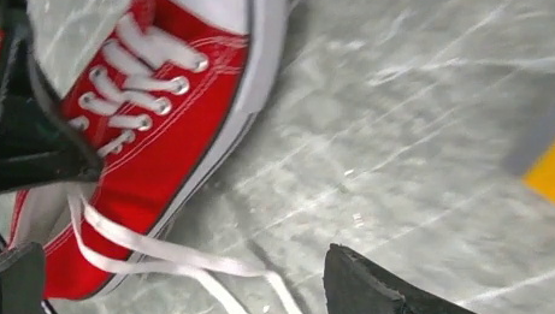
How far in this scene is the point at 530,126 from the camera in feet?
0.760

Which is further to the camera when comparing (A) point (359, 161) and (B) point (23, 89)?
(A) point (359, 161)

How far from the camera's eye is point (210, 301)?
327mm

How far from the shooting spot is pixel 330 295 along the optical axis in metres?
0.143

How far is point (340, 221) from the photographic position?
0.911 feet

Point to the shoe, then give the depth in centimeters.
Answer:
(165, 134), 28.3 centimeters

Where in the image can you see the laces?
[229,264]

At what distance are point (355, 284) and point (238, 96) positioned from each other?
0.169 m

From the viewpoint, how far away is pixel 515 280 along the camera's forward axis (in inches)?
9.33

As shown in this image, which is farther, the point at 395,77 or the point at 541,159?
the point at 395,77

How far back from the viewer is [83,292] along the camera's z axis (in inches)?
12.16

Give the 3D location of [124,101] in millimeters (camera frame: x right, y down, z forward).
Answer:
(-85, -31, 285)

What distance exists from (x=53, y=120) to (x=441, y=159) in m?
0.191

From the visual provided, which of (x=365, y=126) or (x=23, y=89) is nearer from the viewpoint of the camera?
(x=23, y=89)

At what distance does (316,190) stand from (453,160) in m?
0.070

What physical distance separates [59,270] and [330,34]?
0.209 m

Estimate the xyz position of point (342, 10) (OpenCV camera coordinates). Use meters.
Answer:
(0.031, -0.072, 0.269)

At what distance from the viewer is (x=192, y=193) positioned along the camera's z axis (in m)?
0.296

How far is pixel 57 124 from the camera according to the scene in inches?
10.40
